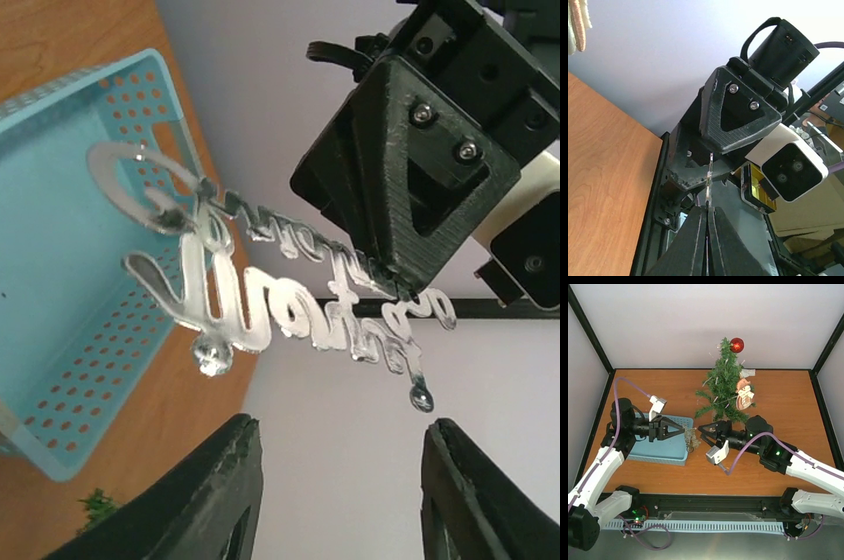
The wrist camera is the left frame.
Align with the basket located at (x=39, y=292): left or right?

Left, as far as I can tell.

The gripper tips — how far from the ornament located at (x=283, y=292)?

Around 33 millimeters, I'd say.

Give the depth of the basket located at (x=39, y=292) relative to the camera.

373 millimeters from the camera.

